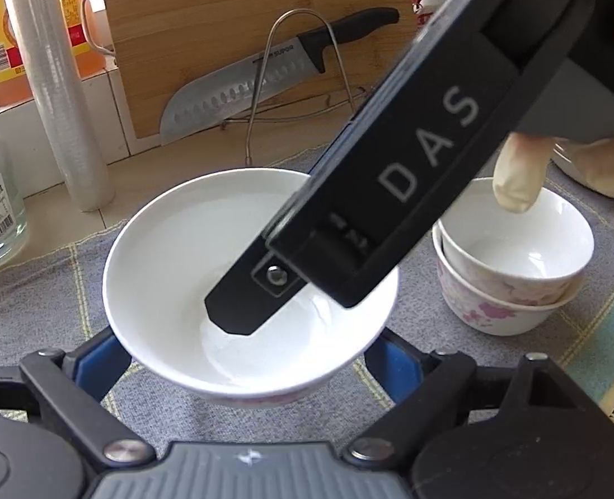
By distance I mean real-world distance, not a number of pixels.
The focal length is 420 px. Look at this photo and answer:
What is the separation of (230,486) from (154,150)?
0.461 metres

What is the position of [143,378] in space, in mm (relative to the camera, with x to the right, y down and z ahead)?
(-100, 82, 240)

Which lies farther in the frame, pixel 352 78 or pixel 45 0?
pixel 352 78

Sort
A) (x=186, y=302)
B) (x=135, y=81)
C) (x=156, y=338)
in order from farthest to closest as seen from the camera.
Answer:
(x=135, y=81) → (x=186, y=302) → (x=156, y=338)

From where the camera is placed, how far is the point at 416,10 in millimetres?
520

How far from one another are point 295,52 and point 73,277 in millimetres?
301

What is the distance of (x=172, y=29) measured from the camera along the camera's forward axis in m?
0.342

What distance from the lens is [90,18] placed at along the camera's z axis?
0.340 metres

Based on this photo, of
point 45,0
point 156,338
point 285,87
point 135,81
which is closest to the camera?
point 156,338

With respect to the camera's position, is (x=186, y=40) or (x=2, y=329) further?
(x=186, y=40)

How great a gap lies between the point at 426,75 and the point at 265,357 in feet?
0.436

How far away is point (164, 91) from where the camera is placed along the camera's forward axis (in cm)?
35.8

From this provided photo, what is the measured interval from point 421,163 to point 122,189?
399 millimetres

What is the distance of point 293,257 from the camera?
66 millimetres

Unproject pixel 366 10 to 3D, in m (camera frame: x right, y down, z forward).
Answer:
(0.072, -0.256, 0.399)

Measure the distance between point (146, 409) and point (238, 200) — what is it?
0.454ft

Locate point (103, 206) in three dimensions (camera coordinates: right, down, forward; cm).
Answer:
(-20.0, -4.1, 37.7)

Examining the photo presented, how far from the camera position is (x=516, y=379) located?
8.7 centimetres

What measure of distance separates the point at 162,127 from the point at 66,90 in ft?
0.328

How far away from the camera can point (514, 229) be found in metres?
0.287

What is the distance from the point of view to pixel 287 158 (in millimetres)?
422

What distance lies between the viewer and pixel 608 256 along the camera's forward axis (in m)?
0.310

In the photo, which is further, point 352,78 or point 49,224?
point 352,78
